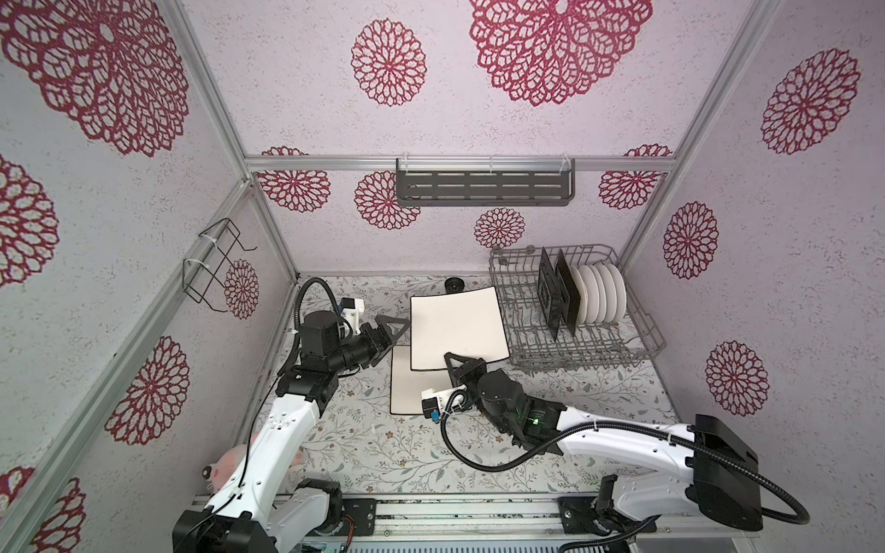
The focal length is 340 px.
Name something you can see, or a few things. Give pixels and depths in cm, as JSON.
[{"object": "grey wire dish rack", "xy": [572, 308], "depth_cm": 98.1}]
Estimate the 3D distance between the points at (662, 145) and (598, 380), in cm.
66.8
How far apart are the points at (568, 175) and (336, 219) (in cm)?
71.1
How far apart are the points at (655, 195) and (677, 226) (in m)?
0.12
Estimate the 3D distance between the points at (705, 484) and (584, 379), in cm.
57.3
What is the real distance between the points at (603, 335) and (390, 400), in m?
0.67
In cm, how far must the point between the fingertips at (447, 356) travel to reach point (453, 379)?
9.4
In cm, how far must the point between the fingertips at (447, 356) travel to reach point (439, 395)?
11.5
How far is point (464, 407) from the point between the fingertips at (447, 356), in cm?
13.7
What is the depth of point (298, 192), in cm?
103.1
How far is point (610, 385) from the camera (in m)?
0.96
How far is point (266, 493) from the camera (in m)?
0.43
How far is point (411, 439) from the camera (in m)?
0.86
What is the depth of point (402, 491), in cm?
78.9
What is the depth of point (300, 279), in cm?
125.8
